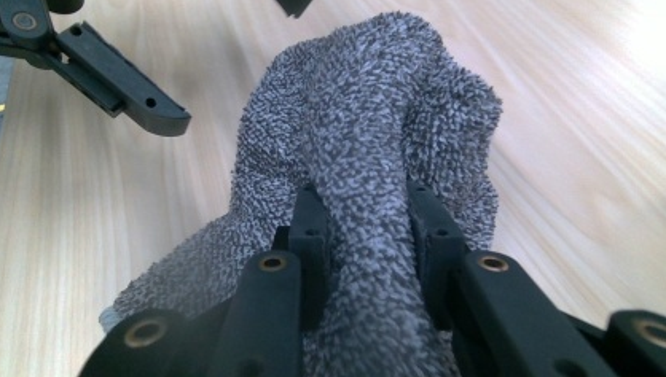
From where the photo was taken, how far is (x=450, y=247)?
73 millimetres

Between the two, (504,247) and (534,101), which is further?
(534,101)

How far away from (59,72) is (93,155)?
0.258 ft

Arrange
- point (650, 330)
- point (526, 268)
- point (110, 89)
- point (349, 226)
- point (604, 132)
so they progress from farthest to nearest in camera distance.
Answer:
point (604, 132), point (526, 268), point (110, 89), point (349, 226), point (650, 330)

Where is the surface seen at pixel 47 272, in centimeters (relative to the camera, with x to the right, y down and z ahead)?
(-12.0, 3.5, 14.4)

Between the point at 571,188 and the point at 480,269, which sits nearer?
the point at 480,269

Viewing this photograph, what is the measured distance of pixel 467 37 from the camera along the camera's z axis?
0.662 feet

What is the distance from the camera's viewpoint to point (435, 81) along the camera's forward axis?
9.6cm

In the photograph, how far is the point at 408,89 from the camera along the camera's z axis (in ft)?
0.296

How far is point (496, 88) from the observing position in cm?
17.9

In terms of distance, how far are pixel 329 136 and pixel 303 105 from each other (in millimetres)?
24

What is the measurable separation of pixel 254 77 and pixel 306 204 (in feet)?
0.446

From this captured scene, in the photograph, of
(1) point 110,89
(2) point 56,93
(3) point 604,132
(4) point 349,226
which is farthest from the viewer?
(2) point 56,93

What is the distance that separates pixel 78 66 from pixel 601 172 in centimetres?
20.4

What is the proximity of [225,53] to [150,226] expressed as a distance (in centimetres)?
11.7

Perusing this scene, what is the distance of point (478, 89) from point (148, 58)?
203 millimetres

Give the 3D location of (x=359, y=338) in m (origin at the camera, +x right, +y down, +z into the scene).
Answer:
(0.005, 0.029, 0.068)

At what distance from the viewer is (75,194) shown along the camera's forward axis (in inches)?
6.44

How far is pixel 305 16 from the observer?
0.224 metres

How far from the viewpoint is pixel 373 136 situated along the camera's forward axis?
85 millimetres

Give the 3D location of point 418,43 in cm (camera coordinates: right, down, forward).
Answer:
(2.2, -3.8, 9.1)

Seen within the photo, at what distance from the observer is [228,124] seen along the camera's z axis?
18.0 centimetres
